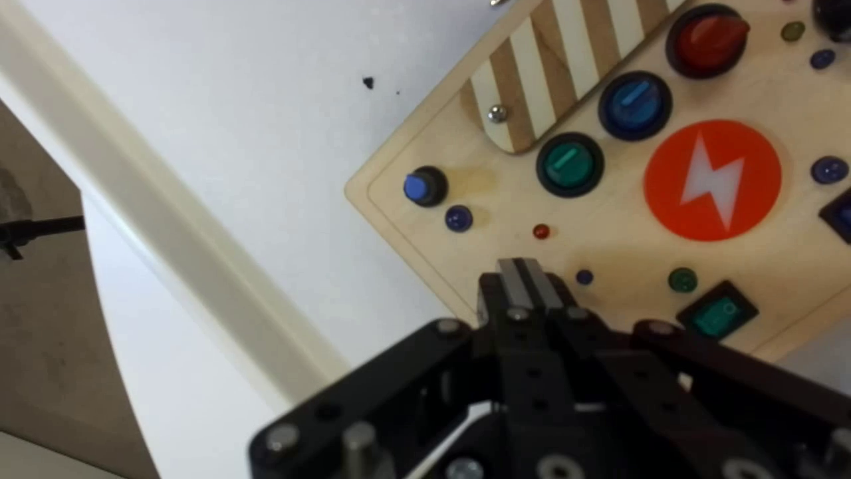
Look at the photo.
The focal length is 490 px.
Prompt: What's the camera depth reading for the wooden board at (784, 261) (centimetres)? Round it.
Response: 16

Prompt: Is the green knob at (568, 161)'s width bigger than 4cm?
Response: No.

